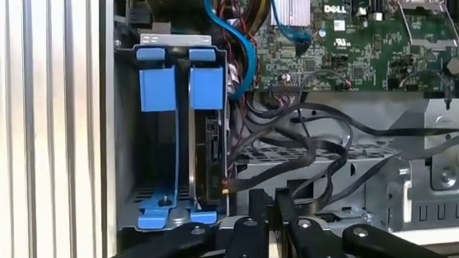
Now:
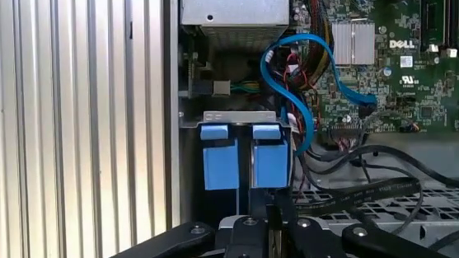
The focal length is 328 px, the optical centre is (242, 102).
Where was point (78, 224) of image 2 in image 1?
[9, 190]
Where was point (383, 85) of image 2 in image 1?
[319, 46]
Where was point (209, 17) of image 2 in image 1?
out of view
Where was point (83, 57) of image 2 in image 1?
[18, 13]
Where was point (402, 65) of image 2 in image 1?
[336, 28]
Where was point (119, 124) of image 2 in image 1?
[57, 83]
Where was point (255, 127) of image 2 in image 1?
[191, 50]
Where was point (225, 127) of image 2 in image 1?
[162, 49]
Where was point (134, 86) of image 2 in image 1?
[74, 45]
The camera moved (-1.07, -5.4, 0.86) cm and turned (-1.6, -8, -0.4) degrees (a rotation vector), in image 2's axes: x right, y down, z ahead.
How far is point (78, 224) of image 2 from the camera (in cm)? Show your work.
Same point in image 1: (9, 190)
Lens distortion: small
With the camera's turn undone = (9, 190) rotated by (1.6, 8, 0.4) degrees = (73, 172)
Parallax in y = 172 − 224 = -52 px
Pixels from centre = 172 − 102 = 70 px
Depth = (focal length × move down − pixels from centre × move ahead) ÷ parallax = (328 × (-5.4) − 70 × 0.86) ÷ (-52) = (-1771.2 − 60.2) ÷ (-52) = -1831.4 ÷ (-52) = 35.2 cm
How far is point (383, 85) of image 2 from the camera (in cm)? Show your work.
Same point in image 1: (319, 46)
Lens distortion: small
With the camera's turn undone = (319, 46) rotated by (1.6, 8, 0.4) degrees = (370, 35)
Parallax in y = 35 − 85 = -50 px
Pixels from centre = 35 − 102 = -67 px
Depth = (focal length × move down − pixels from centre × move ahead) ÷ parallax = (328 × (-5.4) − (-67) × 0.86) ÷ (-50) = (-1771.2 − (-57.62)) ÷ (-50) = -1713.58 ÷ (-50) = 34.3 cm
